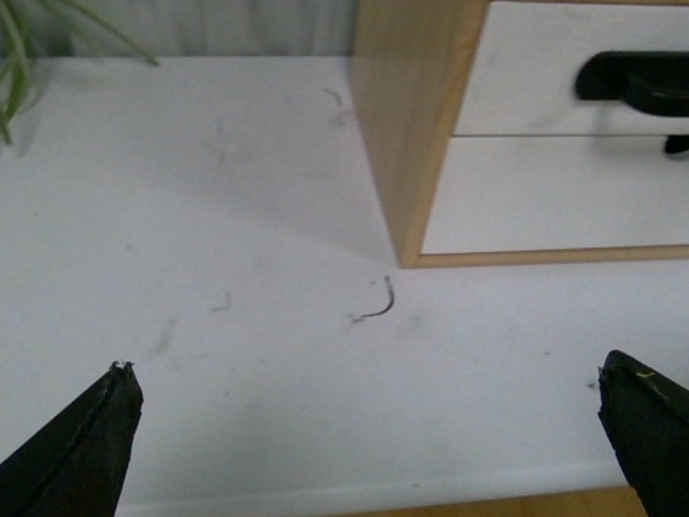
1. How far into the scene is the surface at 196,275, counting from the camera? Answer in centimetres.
The depth is 39 centimetres.
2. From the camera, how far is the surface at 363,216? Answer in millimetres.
Maybe 448 millimetres.
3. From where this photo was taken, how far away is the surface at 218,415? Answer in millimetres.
Maybe 319 millimetres.
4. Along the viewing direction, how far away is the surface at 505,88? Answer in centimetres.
Close to 32 centimetres.
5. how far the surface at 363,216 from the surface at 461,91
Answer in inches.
The distance is about 6 inches.
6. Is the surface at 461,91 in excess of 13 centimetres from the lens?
Yes
